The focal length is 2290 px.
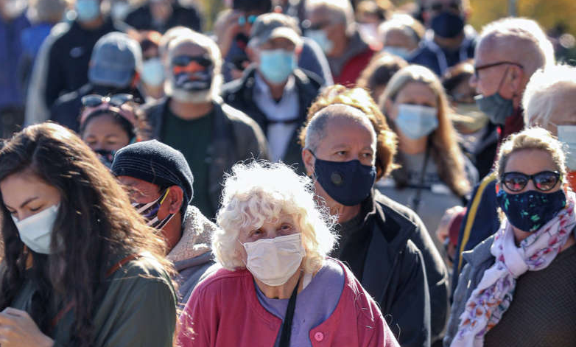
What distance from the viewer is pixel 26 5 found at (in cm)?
3035

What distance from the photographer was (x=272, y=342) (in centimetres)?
782

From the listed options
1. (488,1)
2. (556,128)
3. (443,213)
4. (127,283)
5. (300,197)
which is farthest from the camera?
(488,1)

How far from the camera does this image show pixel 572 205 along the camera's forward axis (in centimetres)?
924

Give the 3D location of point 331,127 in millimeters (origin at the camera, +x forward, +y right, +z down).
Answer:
(10559, 202, -211)

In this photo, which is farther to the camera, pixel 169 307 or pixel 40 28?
pixel 40 28

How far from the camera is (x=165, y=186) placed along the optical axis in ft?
30.8

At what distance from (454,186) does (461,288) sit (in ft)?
13.3

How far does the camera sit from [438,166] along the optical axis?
45.8 feet

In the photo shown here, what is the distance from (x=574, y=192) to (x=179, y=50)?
5.44m

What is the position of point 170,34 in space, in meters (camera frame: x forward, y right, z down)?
(17.99, -0.92, -1.10)

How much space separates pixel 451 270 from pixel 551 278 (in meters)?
4.99

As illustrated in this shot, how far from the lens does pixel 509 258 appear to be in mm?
9160

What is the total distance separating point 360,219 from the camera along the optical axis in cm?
1041

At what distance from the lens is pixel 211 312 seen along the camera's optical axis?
316 inches

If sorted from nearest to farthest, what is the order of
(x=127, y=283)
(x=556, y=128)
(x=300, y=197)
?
(x=127, y=283)
(x=300, y=197)
(x=556, y=128)

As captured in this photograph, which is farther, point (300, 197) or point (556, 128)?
point (556, 128)

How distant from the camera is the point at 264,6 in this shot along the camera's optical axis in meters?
18.7

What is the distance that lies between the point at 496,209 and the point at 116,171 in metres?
2.06

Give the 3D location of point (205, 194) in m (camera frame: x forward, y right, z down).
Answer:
(14.54, -0.52, 0.13)

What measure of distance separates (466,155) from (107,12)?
40.7 feet

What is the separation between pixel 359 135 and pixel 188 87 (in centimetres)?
443

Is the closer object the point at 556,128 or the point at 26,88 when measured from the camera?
the point at 556,128
